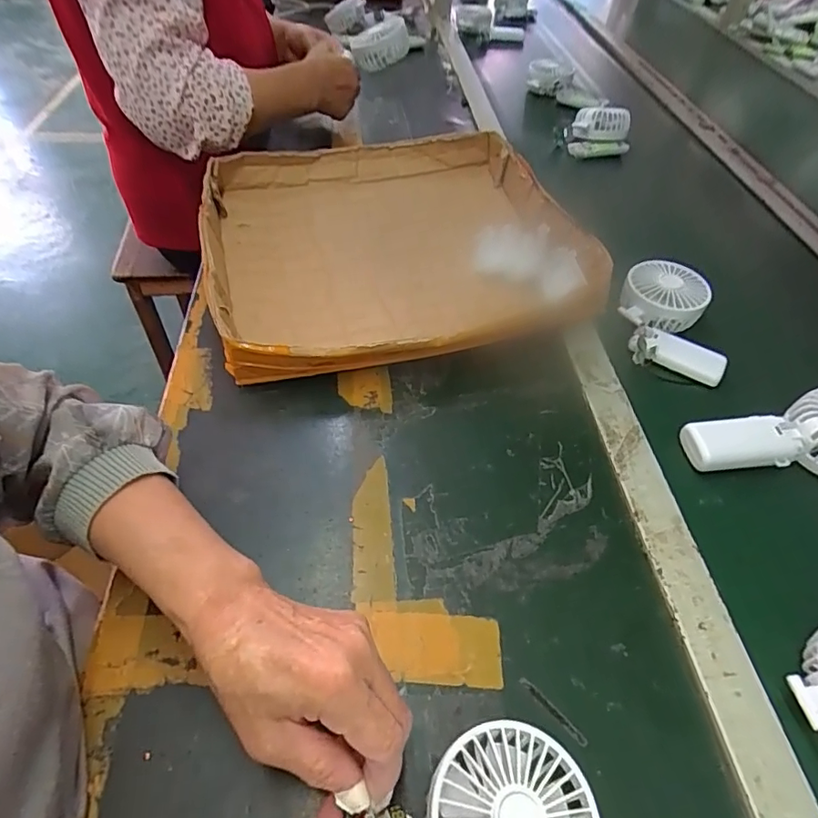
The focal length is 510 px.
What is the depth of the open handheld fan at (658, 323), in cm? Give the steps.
Edge pixels: (672, 261), (673, 373)
Real size ≈ 12.1 cm
Apparent size = √((673 - 672)² + (373 - 261)²) = 112 px
Depth = focal length · real size / apparent size = 510 · 12.1 / 112 = 55.1 cm
